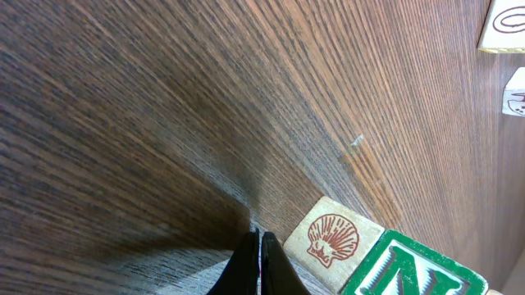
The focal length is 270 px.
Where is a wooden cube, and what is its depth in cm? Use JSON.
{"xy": [330, 242], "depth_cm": 10.3}
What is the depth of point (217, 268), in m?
0.097
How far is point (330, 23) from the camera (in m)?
0.097
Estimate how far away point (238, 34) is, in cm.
7.8
